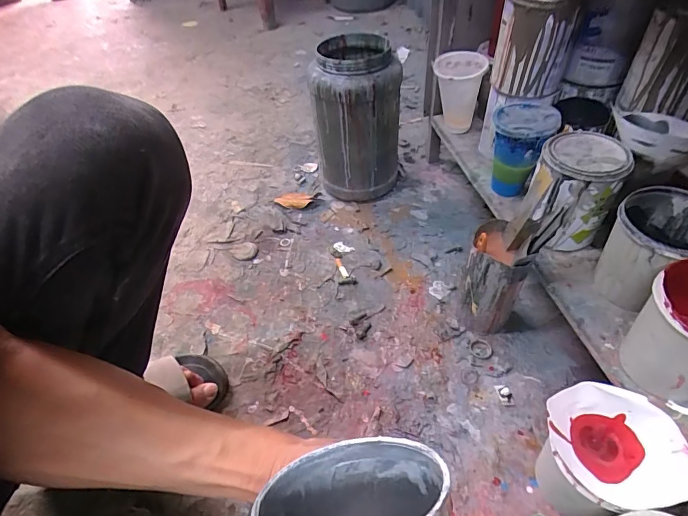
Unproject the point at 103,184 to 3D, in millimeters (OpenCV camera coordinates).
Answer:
(-165, -51, 283)

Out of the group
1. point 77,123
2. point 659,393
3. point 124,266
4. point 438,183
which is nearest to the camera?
point 77,123

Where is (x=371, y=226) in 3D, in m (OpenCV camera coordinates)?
(0.055, -0.064, 0.833)

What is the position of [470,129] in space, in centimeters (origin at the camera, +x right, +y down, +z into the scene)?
(25.1, -25.5, 82.0)

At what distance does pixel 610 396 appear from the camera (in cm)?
43.7

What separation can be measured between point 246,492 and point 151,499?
1.032 feet

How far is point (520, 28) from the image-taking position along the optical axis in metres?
0.555

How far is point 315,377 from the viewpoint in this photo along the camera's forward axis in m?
0.620

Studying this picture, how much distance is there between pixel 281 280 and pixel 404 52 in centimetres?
99.9

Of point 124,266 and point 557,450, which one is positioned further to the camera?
point 557,450

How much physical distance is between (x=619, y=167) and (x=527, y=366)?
0.299m

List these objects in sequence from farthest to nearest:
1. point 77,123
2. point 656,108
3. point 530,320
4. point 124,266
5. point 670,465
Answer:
point 530,320, point 656,108, point 670,465, point 124,266, point 77,123

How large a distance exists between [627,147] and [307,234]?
542mm

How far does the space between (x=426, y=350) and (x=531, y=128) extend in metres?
0.358

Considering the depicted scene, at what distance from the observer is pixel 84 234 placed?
29.1 cm

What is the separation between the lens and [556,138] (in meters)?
0.554

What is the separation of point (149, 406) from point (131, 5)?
2139 millimetres

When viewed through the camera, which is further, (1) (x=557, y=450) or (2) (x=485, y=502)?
(2) (x=485, y=502)

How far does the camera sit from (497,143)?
62.5 cm

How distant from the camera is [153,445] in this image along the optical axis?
290mm

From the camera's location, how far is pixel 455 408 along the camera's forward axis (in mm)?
574

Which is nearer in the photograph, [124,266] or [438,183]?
[124,266]

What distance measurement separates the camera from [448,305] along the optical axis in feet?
2.259
